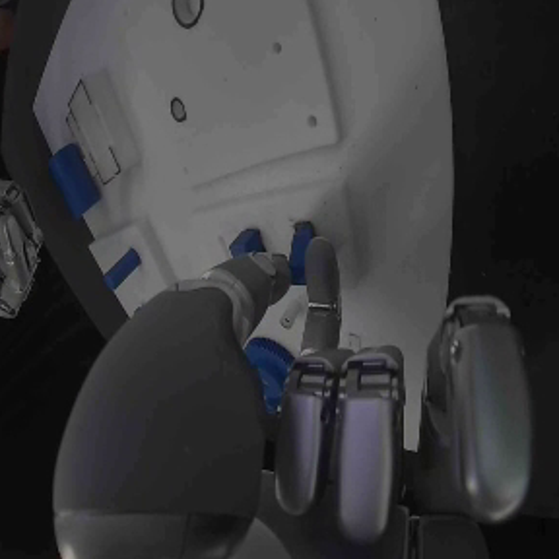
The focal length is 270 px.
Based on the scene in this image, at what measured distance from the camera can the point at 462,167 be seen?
98 mm

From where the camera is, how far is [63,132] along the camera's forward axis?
213 millimetres

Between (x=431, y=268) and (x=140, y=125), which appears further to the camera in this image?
(x=140, y=125)

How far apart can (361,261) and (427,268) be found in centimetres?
3.7

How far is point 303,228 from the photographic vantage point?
5.41 inches

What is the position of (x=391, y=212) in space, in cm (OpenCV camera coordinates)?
(5.6, -2.8, 12.4)

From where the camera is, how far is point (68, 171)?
20.5 cm

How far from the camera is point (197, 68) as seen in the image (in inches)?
4.75

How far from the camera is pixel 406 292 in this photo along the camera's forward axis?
14.0 centimetres

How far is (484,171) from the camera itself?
0.307 feet

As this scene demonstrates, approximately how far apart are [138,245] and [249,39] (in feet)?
0.595

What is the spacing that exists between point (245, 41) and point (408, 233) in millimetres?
108

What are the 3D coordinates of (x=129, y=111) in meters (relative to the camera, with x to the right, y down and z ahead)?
(-0.110, -0.104, 0.165)

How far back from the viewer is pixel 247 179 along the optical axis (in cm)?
15.3

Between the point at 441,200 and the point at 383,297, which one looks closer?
the point at 441,200

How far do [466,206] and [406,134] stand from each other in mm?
39

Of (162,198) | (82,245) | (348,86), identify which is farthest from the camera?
(82,245)

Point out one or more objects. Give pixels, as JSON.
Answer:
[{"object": "blue peg", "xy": [301, 255]}]
